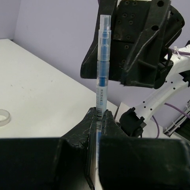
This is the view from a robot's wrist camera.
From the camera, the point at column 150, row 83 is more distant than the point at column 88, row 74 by 39 mm.
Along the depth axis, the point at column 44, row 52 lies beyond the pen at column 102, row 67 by 758 mm.
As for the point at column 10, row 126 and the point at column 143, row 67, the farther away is the point at column 10, row 126.
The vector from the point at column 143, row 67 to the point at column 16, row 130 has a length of 419 mm.
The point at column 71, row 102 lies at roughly 671 mm from the camera.
